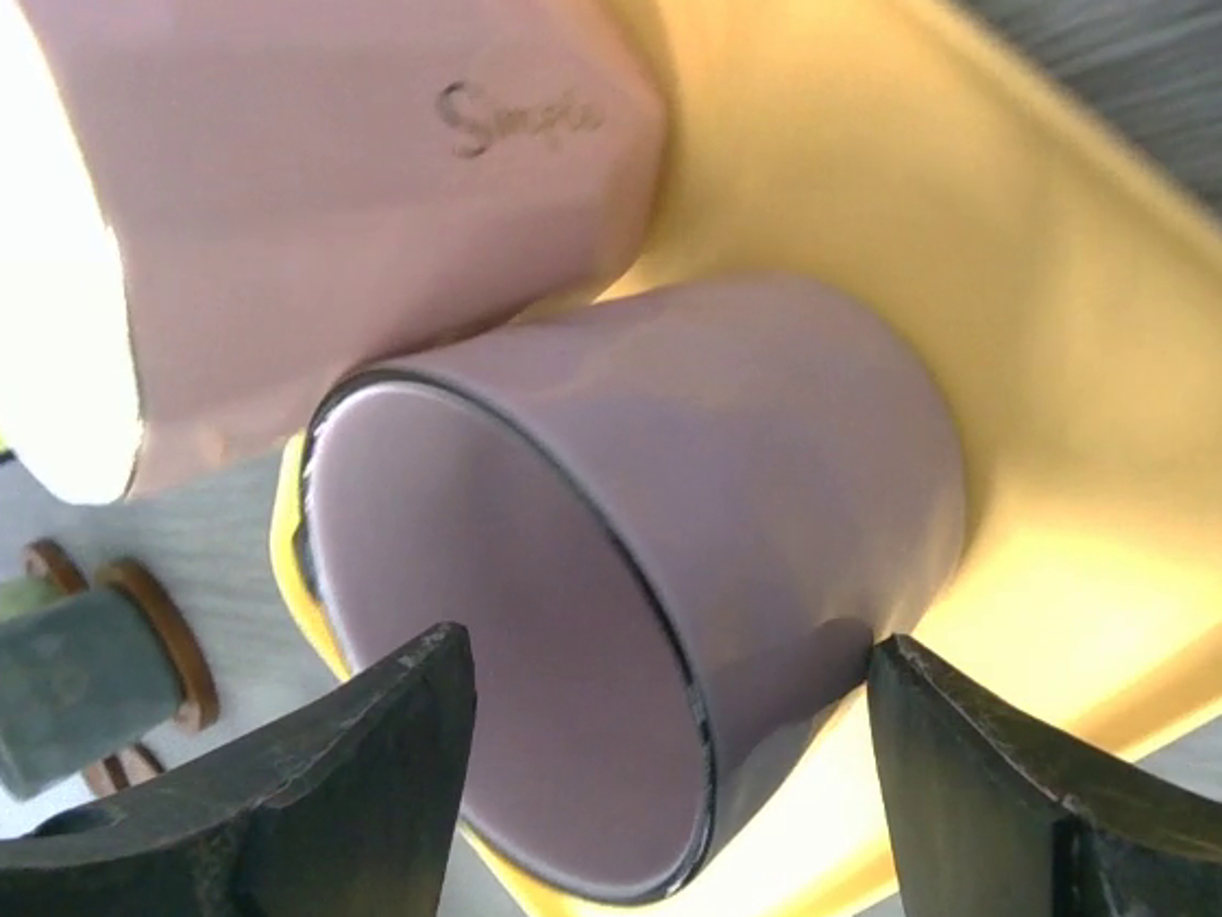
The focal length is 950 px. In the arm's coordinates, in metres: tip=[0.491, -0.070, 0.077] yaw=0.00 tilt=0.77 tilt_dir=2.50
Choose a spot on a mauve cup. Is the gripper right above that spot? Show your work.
Mauve cup: pixel (639, 484)
Where the gripper would land: (856, 519)
Error right in the image ~ 0.010 m (measured parallel to the ground, though from here the point appears left of the landing spot)
Error up in the image ~ 0.037 m
Image right, in the arm's axes = (cos(yaw), sin(yaw)) = (cos(0.00), sin(0.00)) = (1.000, 0.000)
Image up, in the arm's axes = (-sin(yaw), cos(yaw)) = (0.000, 1.000)
Move = error right * image right + error up * image up = 0.010 * (1.000, 0.000) + 0.037 * (0.000, 1.000) = (0.010, 0.037) m
Goal = tip + move = (0.491, -0.070) + (0.010, 0.037) = (0.501, -0.033) m
Length of the move = sqrt(0.010**2 + 0.037**2) = 0.038 m
Lined up (within 0.02 m)? 0.038 >= 0.02, so no
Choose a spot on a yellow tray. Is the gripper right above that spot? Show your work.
Yellow tray: pixel (1190, 447)
Where the gripper would land: (856, 519)
Error right in the image ~ 0.058 m
Error up in the image ~ 0.030 m
Image right, in the arm's axes = (cos(yaw), sin(yaw)) = (cos(0.00), sin(0.00)) = (1.000, 0.000)
Image up, in the arm's axes = (-sin(yaw), cos(yaw)) = (0.000, 1.000)
Move = error right * image right + error up * image up = 0.058 * (1.000, 0.000) + 0.030 * (0.000, 1.000) = (0.058, 0.030) m
Goal = tip + move = (0.491, -0.070) + (0.058, 0.030) = (0.549, -0.040) m
Length of the move = sqrt(0.058**2 + 0.030**2) = 0.065 m
Lined up (within 0.02 m)? 0.065 >= 0.02, so no
